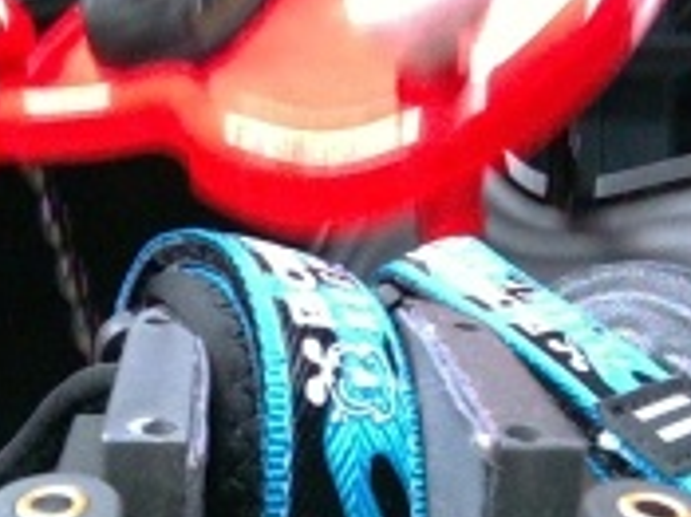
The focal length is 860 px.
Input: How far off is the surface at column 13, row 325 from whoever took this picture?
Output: About 129.9 centimetres.
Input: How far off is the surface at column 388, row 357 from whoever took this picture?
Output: About 10.0 centimetres.
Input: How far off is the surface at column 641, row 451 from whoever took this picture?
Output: About 9.0 centimetres.
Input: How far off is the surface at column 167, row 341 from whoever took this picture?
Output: About 9.6 centimetres.
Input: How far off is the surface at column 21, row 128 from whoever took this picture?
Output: About 32.7 centimetres.
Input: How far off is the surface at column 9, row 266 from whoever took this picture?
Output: About 127.8 centimetres.
